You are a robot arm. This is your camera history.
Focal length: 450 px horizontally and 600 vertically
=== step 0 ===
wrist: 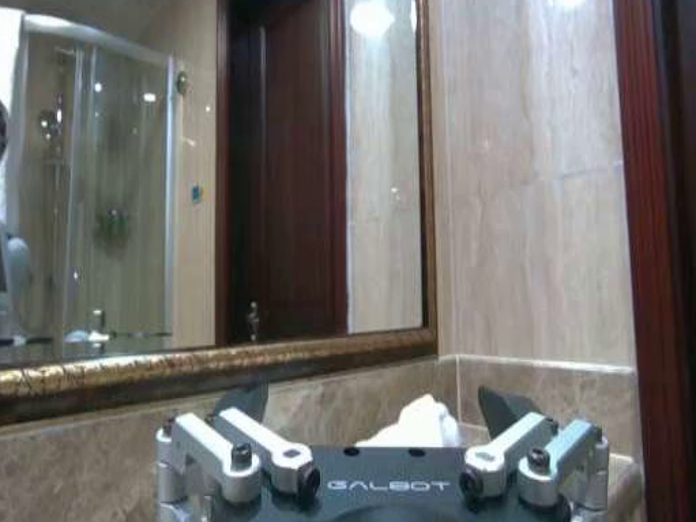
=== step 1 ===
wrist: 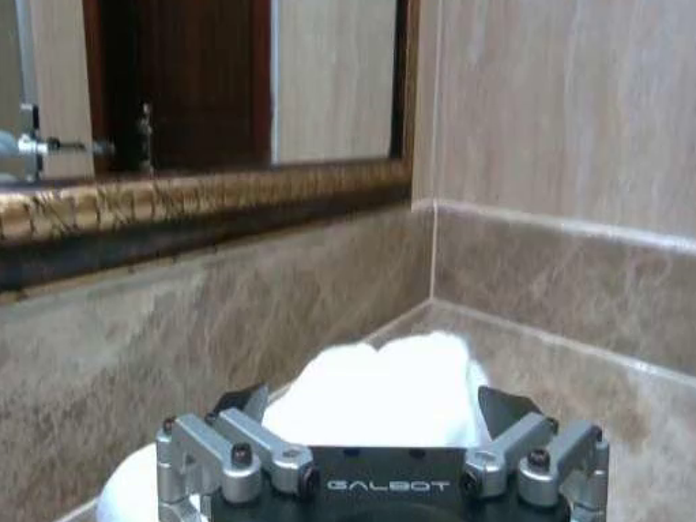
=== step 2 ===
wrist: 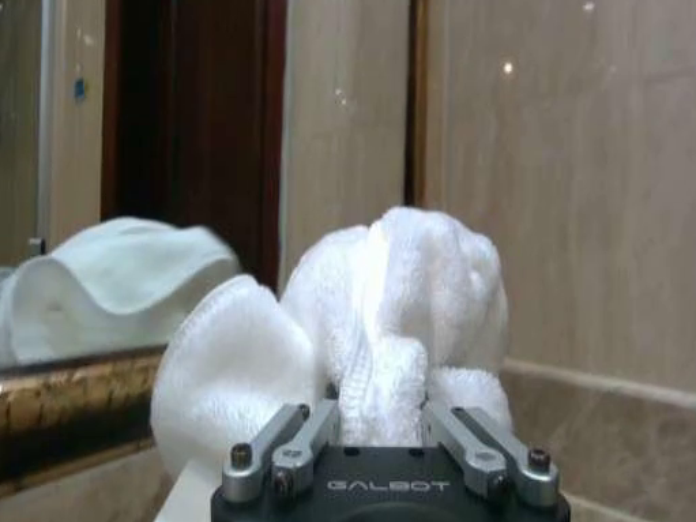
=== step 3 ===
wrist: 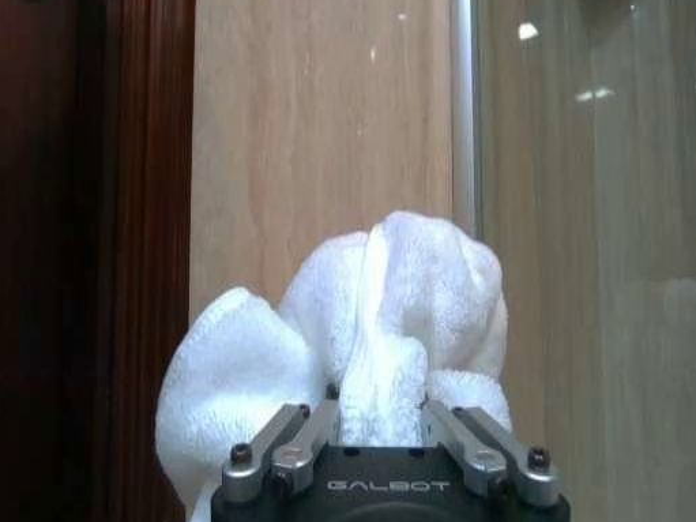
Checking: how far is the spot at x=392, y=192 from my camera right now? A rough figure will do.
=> Around 0.68 metres
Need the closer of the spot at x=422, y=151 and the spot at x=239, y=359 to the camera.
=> The spot at x=239, y=359
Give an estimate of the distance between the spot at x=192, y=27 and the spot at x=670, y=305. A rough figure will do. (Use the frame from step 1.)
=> Around 1.11 metres
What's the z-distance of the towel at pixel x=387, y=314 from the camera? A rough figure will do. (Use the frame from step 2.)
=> Around 0.20 metres
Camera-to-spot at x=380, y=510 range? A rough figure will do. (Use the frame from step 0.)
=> Around 0.11 metres
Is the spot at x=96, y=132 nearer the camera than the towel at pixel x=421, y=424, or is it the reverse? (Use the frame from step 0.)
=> The towel at pixel x=421, y=424
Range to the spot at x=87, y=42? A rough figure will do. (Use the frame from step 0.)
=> Around 2.06 metres
